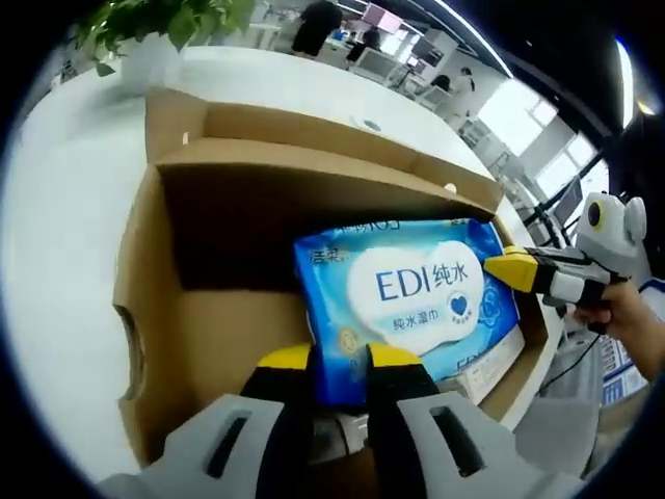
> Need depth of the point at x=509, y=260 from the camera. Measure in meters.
That's 0.138 meters.
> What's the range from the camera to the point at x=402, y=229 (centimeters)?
About 14.3 centimeters from the camera.
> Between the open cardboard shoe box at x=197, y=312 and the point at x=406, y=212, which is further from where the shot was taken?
The point at x=406, y=212, I'd say.
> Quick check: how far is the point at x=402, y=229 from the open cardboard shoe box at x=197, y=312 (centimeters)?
~14.8 centimeters
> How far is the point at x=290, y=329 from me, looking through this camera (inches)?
The depth is 5.5 inches.
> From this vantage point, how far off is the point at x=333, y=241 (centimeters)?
12.9 centimeters, roughly.
